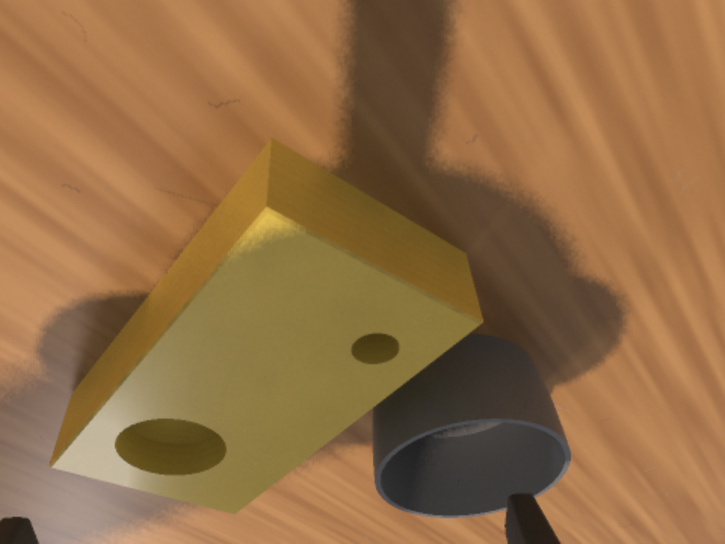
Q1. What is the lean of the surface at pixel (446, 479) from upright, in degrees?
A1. about 3 degrees

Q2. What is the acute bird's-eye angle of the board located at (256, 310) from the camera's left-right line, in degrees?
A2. about 52 degrees

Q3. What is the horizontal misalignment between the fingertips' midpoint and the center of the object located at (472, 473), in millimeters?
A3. about 45 mm

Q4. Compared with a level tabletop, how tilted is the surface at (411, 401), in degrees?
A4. about 88 degrees

